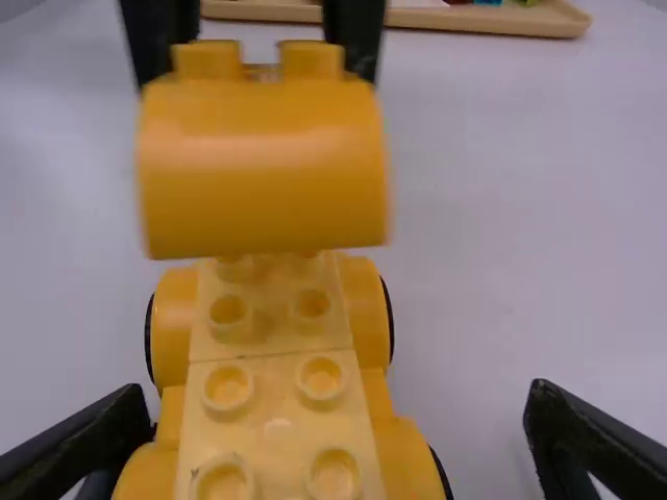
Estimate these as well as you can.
(1) Camera distance of pixel (154,392)?
Solution: About 112 mm
(2) So how far away from us is pixel (217,308) in this picture?
Solution: About 79 mm
(3) I need to know which of pixel (409,435) and pixel (462,369) is farther from the camera.
Solution: Pixel (462,369)
